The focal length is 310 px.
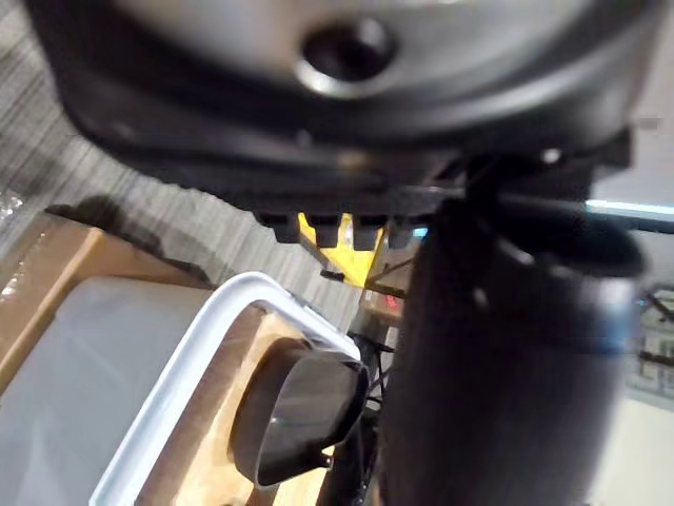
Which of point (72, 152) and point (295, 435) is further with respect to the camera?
point (72, 152)

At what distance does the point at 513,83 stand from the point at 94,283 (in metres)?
0.598

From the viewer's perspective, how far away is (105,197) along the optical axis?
0.664 meters

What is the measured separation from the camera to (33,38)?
0.509 meters

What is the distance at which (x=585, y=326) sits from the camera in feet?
0.130

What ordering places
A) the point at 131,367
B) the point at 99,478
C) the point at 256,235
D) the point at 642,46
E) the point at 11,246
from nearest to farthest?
1. the point at 642,46
2. the point at 99,478
3. the point at 131,367
4. the point at 11,246
5. the point at 256,235

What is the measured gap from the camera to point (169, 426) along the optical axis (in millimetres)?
286

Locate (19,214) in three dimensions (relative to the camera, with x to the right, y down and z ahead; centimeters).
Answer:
(-59.5, -10.7, 55.1)

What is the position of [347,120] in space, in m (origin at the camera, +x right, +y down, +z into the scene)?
(-0.001, -0.021, 0.043)

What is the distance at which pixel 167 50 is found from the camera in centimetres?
3.8

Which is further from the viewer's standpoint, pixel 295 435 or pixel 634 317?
pixel 295 435

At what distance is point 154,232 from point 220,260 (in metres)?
0.217

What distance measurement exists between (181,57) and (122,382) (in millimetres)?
375

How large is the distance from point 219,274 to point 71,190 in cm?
41.9

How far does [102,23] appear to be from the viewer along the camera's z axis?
0.115 feet

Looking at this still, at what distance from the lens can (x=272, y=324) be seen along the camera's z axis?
363 mm

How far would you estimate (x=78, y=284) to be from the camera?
485 mm

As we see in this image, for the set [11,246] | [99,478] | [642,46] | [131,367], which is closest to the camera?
[642,46]

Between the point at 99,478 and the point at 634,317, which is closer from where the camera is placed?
the point at 634,317

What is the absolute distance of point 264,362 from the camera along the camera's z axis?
350 mm

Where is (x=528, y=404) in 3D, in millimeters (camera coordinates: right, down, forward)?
(23, 17, 42)

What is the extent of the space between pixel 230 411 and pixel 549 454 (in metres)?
0.337

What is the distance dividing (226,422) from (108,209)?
1.982 feet
